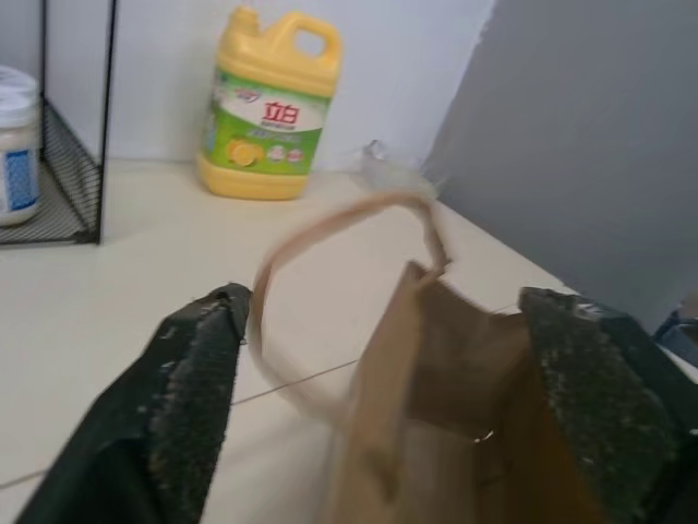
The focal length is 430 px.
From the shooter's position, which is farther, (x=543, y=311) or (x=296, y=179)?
(x=296, y=179)

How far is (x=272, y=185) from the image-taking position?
545mm

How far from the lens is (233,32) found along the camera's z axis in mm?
441

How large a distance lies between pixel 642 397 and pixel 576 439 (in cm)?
1.8

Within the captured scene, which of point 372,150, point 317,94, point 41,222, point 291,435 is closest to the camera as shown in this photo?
point 291,435

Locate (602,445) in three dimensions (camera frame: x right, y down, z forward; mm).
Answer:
(42, 30, 70)

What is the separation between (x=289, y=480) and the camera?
0.813ft

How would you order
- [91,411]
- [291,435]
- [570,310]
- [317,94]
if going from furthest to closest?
[317,94]
[291,435]
[570,310]
[91,411]

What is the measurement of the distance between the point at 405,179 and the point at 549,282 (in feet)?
0.91

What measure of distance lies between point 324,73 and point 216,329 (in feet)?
1.58

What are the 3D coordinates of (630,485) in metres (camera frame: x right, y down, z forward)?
(0.043, 0.034, 0.065)

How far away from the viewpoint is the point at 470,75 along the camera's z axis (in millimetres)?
821

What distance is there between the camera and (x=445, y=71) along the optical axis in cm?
79.4

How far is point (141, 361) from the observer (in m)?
0.07

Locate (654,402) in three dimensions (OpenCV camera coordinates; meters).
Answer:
(0.044, 0.020, 0.061)

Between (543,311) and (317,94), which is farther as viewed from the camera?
(317,94)

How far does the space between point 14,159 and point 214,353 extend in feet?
1.12

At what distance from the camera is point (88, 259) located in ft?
1.14

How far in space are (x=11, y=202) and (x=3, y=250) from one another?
0.04 metres

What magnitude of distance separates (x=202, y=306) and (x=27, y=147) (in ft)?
1.10

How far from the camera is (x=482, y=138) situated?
2.728ft

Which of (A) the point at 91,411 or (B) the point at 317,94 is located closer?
(A) the point at 91,411

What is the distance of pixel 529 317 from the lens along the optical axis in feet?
0.32
